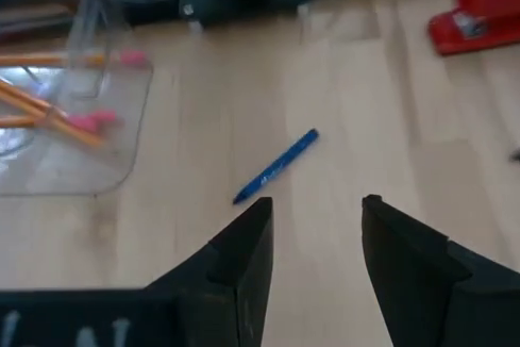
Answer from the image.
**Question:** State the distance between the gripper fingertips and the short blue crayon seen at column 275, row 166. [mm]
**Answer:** 170 mm

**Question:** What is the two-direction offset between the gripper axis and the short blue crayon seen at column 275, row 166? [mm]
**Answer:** left: 23 mm; down: 50 mm

